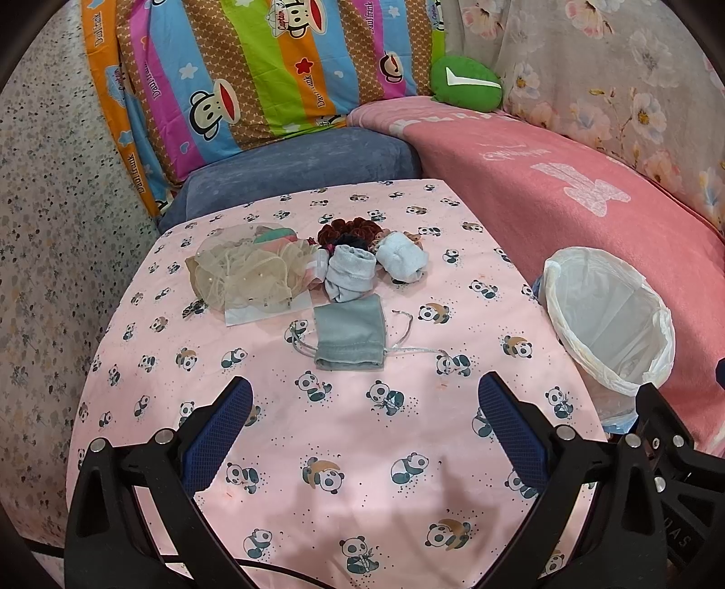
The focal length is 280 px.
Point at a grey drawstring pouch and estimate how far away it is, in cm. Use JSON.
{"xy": [350, 333], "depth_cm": 28.4}
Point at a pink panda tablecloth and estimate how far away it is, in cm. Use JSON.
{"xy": [344, 453], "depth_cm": 21.1}
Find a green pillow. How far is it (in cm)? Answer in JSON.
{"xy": [466, 84], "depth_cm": 95.2}
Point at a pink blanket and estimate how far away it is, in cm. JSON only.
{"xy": [566, 181], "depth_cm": 46.6}
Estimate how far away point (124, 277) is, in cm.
58.9
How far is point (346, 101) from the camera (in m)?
0.957
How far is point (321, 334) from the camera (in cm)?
29.2
